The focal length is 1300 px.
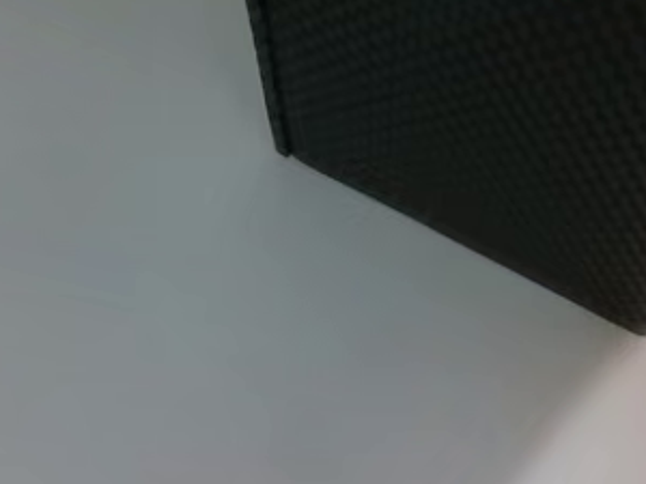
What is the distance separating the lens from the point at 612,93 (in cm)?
14.1

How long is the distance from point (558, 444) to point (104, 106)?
96 mm

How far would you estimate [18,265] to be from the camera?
0.219m

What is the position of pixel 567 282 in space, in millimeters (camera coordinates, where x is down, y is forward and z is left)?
(7, 206, -39)

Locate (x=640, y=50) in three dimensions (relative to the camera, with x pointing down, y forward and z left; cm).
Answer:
(-1.9, 12.9, -3.2)

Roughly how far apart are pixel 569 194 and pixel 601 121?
2.6 cm

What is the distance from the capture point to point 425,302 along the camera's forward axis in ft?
0.705

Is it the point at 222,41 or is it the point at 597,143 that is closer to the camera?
the point at 597,143

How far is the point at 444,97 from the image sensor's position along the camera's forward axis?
16.5cm

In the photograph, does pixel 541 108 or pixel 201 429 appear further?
pixel 201 429

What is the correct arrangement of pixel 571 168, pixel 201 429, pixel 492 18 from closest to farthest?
pixel 492 18
pixel 571 168
pixel 201 429

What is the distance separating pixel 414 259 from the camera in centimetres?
21.7

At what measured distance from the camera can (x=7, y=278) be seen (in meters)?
0.219

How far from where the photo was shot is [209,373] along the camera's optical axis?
213 millimetres

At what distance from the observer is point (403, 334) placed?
0.213 metres

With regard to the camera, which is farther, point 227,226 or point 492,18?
point 227,226

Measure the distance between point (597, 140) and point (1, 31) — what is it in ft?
0.397

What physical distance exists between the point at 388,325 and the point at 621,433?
0.135ft

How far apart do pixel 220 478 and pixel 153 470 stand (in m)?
0.010

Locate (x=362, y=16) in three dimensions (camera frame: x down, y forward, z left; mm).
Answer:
(-27, 155, -5)

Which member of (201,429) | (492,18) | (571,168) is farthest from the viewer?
(201,429)

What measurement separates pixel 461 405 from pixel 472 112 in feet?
0.204

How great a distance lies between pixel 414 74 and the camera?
0.163 meters
